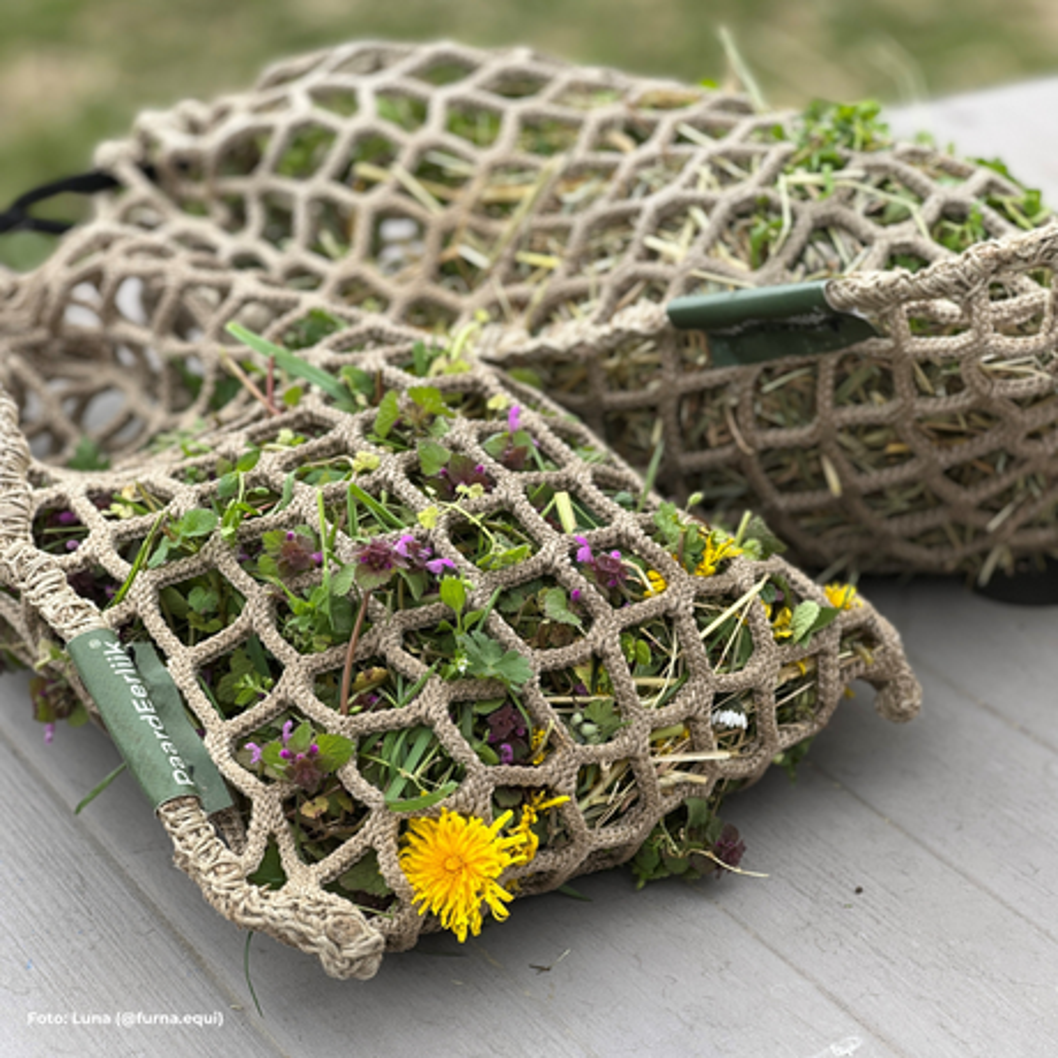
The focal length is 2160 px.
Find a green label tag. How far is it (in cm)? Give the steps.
Location: (148, 721)
Edge pixels: (88, 633), (210, 810)
Apparent span = √((210 − 88)² + (810 − 633)²) = 215 px
Physical span ≈ 6.5 cm
Depth = focal length × physical span / apparent span = 2160 × 6.5 / 215 = 65.3 cm
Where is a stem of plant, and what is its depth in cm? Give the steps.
Location: (350, 654)
Edge pixels: (341, 714), (366, 592)
Apparent span = √((366 − 341)² + (714 − 592)²) = 125 px
Physical span ≈ 3.7 cm
Depth = focal length × physical span / apparent span = 2160 × 3.7 / 125 = 63.9 cm
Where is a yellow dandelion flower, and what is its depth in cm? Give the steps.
Location: (461, 868)
Edge pixels: (454, 813), (465, 939)
Apparent span = √((465 − 454)² + (939 − 813)²) = 126 px
Physical span ≈ 3.7 cm
Depth = focal length × physical span / apparent span = 2160 × 3.7 / 126 = 63.4 cm
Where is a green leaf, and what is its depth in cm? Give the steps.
Location: (495, 661)
Edge pixels: (458, 640), (527, 679)
Apparent span = √((527 − 458)² + (679 − 640)²) = 79 px
Physical span ≈ 2.4 cm
Depth = focal length × physical span / apparent span = 2160 × 2.4 / 79 = 65.6 cm
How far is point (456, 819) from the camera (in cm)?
63.8
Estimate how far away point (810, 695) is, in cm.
72.6
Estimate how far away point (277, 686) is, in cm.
65.5
